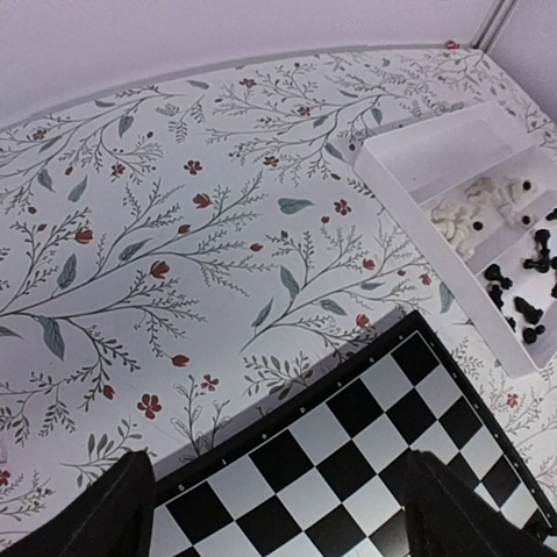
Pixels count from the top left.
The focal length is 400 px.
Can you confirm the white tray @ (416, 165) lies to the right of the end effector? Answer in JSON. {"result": true}
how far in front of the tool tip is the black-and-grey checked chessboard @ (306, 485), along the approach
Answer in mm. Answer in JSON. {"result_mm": 88}
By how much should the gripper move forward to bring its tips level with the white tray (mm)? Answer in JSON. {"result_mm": 348}
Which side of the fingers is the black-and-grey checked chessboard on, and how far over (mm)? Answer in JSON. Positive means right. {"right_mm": 18}
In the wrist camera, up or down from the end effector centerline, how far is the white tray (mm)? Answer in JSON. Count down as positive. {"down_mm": -20}
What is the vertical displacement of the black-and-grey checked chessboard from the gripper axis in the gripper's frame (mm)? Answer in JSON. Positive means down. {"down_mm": 136}
